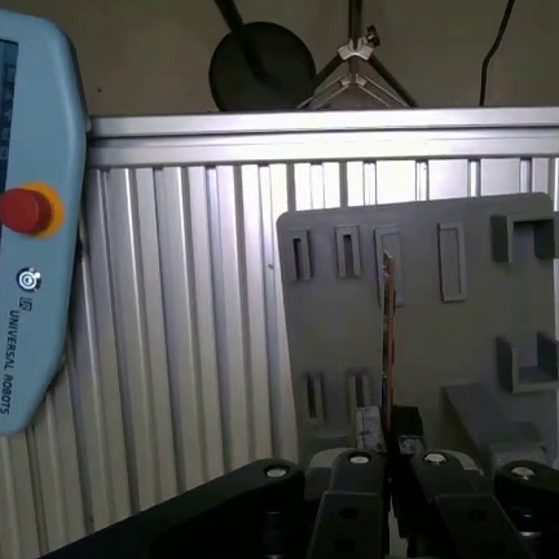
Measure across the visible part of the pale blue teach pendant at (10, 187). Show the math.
True size ≈ 29.2 cm
Edge pixels: (10, 12), (10, 434)
Size in pixels = 434 − 12 = 422 px
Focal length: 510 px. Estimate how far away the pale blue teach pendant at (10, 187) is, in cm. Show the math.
Depth = focal length × true size ÷ size in pixels = 510 × 29.2 ÷ 422 = 35.3 cm
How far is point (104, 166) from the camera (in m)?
0.38
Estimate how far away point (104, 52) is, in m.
1.10
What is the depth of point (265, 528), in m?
0.11
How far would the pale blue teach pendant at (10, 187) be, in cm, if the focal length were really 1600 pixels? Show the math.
Depth = focal length × true size ÷ size in pixels = 1600 × 29.2 ÷ 422 = 110.7 cm
